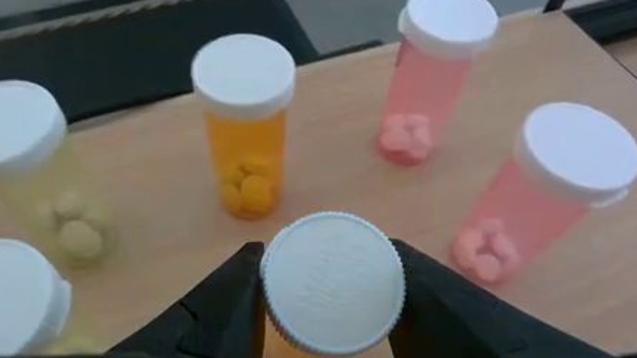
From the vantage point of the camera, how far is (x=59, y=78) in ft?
4.52

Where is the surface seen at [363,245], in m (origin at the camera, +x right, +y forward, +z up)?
(0.008, 0.091, -0.013)

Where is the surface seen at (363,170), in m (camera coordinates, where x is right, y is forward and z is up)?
(0.016, 0.182, 0.003)

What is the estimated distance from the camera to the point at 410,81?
15.4cm

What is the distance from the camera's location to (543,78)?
0.22m

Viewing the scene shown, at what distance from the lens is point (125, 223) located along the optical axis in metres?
0.16

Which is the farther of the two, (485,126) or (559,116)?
(485,126)

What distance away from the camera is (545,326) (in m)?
0.07

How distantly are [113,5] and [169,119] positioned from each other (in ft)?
5.41

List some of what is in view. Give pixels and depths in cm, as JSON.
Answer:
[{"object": "shelf", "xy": [625, 278], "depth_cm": 16.8}, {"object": "orange bottle", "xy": [333, 285], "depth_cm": 8.7}]

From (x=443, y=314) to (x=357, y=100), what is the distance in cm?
14.0

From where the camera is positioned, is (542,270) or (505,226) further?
(542,270)

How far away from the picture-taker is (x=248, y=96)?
11.7 centimetres

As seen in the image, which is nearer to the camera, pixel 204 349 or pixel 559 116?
pixel 204 349

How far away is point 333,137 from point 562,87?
10.7 cm

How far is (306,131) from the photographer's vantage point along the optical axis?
192 millimetres

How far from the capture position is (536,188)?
11.8 cm

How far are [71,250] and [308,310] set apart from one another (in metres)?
0.10
